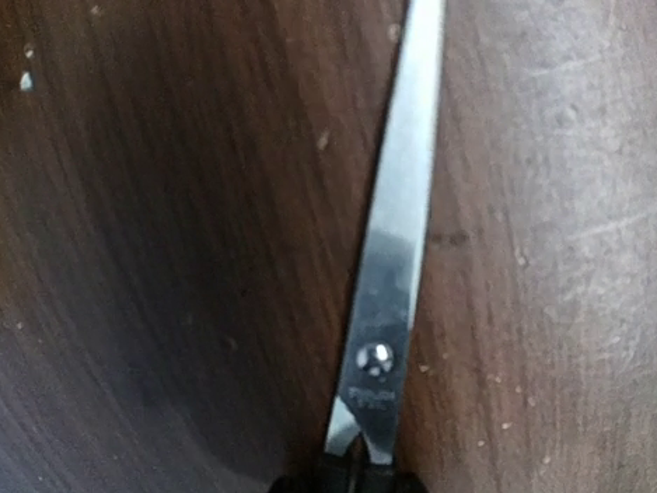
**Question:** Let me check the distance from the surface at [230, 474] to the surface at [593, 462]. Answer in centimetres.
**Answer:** ~8.1 centimetres.

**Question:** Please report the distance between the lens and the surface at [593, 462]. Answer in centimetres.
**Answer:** ~8.4 centimetres.

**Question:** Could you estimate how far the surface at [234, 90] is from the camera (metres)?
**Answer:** ~0.071 metres.

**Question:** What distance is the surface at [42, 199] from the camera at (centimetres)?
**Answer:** ~8.2 centimetres.

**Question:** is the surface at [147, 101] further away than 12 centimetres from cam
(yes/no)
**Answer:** No.

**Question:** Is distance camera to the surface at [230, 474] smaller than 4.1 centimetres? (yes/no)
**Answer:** No.

